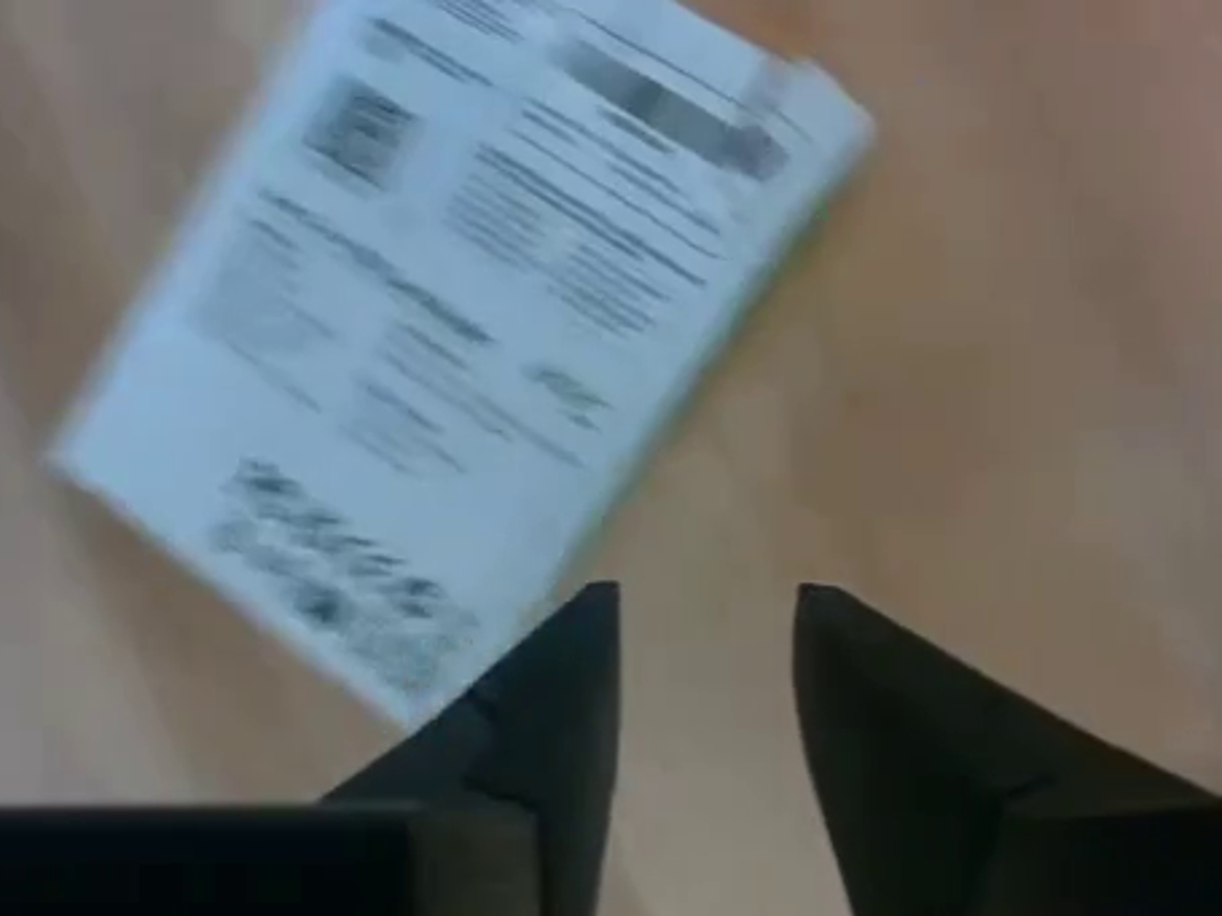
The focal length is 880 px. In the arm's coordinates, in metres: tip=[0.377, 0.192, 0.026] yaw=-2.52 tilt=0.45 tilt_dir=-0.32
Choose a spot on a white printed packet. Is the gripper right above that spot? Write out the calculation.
White printed packet: at (522, 178)
Spot straight below the gripper: (762, 602)
Offset right in the image ≈ -0.034 m
Offset up in the image ≈ 0.065 m
Image right, in the arm's axes = (cos(yaw), sin(yaw)) = (cos(-2.52), sin(-2.52)) = (-0.813, -0.582)
Image up, in the arm's axes = (-sin(yaw), cos(yaw)) = (0.582, -0.813)
Move = offset right × image right + offset up × image up = -0.034 × (-0.813, -0.582) + 0.065 × (0.582, -0.813) = (0.065, -0.033) m
Goal = tip + move = (0.377, 0.192) + (0.065, -0.033) = (0.442, 0.159) m
Distance to move = √(0.065² + (-0.033)²) = 0.073 m
Lined up (within 0.02 m)? 0.073 ≥ 0.02, so no
